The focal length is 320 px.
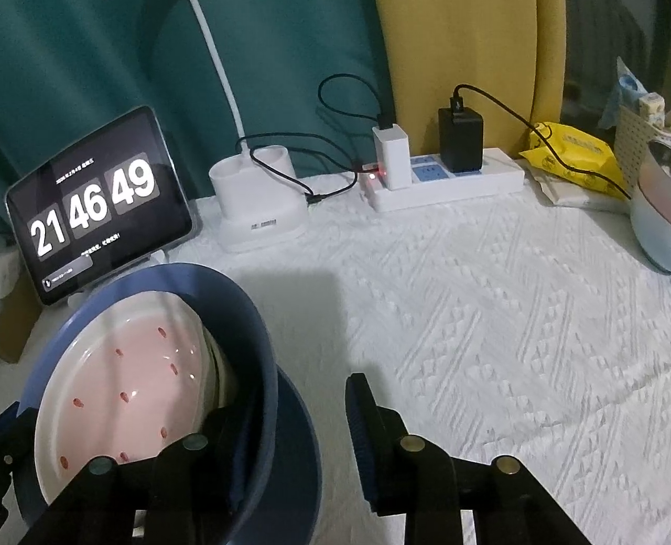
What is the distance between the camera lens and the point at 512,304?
0.759 feet

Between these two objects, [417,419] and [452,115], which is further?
[452,115]

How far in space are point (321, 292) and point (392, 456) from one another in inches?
8.03

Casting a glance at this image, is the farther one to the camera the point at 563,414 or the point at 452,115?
the point at 452,115

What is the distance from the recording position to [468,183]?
1.065ft

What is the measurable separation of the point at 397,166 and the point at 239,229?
0.586ft

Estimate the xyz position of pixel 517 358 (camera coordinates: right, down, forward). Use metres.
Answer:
(0.131, 0.058, 0.199)

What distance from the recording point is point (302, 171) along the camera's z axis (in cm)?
39.6

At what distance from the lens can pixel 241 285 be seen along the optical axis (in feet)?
0.961

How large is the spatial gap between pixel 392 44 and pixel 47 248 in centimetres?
46.9

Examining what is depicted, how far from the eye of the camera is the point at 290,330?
9.83 inches

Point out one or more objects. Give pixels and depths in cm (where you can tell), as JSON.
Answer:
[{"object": "deep blue bowl", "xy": [256, 332], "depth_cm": 11.7}, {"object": "white textured cloth", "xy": [518, 348], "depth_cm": 20.5}, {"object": "tablet clock", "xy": [99, 201], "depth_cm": 30.2}, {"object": "yellow packet", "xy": [576, 159]}, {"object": "blue plate", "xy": [298, 479]}]

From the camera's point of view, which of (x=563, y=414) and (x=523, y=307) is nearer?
(x=563, y=414)

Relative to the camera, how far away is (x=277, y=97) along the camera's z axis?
1.047ft

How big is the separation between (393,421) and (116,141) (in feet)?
1.307

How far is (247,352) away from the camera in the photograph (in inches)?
4.84

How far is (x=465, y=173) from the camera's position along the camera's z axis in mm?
327

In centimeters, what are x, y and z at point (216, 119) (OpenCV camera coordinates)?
(-13.4, -18.2, 33.0)
